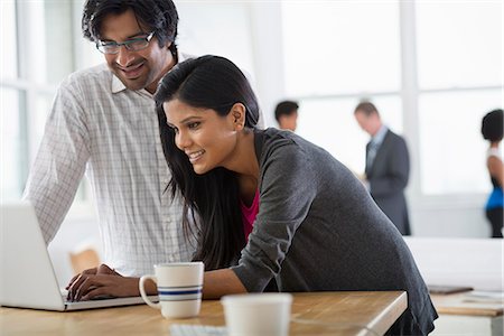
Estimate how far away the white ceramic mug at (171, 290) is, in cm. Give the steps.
Opposite edges: (138, 288), (202, 288)
Actual span ≈ 11.7 cm
Span in pixels = 202 - 138 = 64 px
Focal length ≈ 1210 px
Depth = focal length · actual span / span in pixels = 1210 · 11.7 / 64 = 221.2 cm
